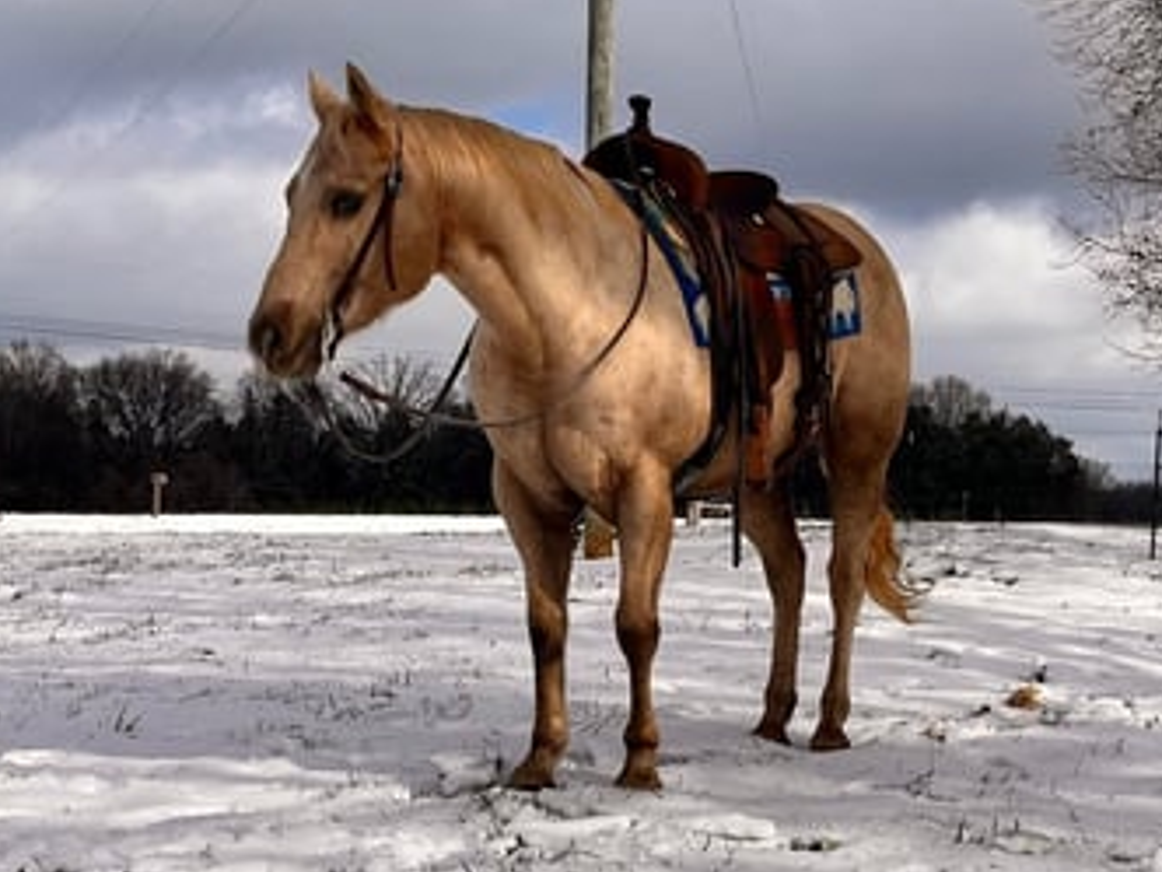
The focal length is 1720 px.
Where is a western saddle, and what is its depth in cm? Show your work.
Pixel: (743, 285)
Opposite edges: (645, 96), (810, 450)
Size in pixels = sqrt((810 - 645)^2 + (450 - 96)^2) = 391 px
True size: about 93.5 cm
Distance from the camera = focal length * true size / size in pixels = 1720 * 93.5 / 391 = 411.3 cm
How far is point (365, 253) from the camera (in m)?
3.220
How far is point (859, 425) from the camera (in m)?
4.630
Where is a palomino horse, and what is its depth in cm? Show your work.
Pixel: (582, 383)
Opposite edges: (309, 96), (848, 642)
Size in pixels = sqrt((848 - 309)^2 + (642 - 96)^2) = 767 px
True size: about 158.1 cm
Distance from the camera = focal length * true size / size in pixels = 1720 * 158.1 / 767 = 354.5 cm
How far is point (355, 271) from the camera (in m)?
3.217
